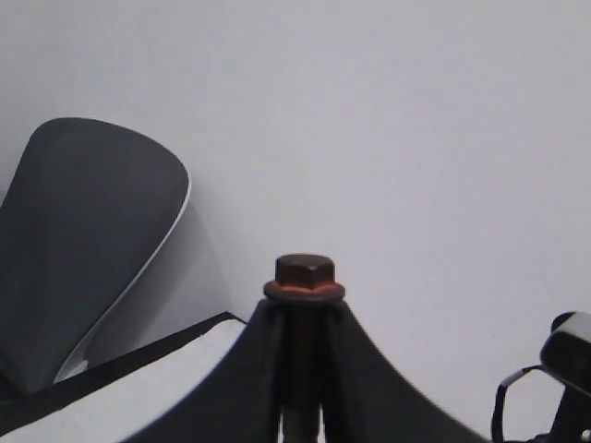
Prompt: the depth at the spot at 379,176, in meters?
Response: 0.719 meters

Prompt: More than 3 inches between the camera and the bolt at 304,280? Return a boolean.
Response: true

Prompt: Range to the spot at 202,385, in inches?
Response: 3.0 inches

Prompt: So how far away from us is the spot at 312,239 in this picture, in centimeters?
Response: 78.3 centimeters

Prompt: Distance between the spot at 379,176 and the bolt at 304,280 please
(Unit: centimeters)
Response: 62.6 centimeters

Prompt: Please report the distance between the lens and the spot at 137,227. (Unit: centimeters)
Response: 78.0 centimeters

